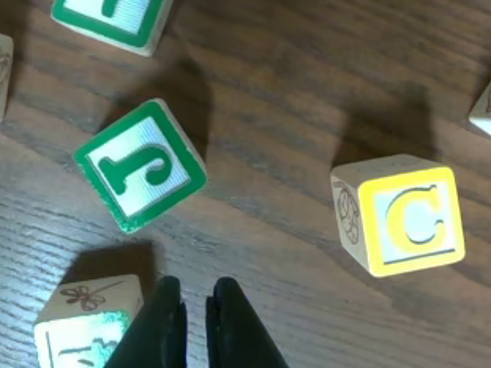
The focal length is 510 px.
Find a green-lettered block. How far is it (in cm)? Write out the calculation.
Location: (138, 161)
Endpoints: (99, 194), (185, 137)
Apparent size = √((185 − 99)² + (194 − 137)²) = 103 px
Actual size ≈ 3.0 cm
Depth = focal length × actual size ÷ apparent size = 510 × 3.0 ÷ 103 = 14.9 cm
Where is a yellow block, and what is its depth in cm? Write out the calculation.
Location: (408, 196)
Endpoints: (363, 229), (460, 213)
Apparent size = √((460 − 363)² + (229 − 213)²) = 98 px
Actual size ≈ 3.0 cm
Depth = focal length × actual size ÷ apparent size = 510 × 3.0 ÷ 98 = 15.6 cm
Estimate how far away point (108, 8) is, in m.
0.149
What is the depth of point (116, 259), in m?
0.184
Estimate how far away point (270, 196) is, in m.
0.183
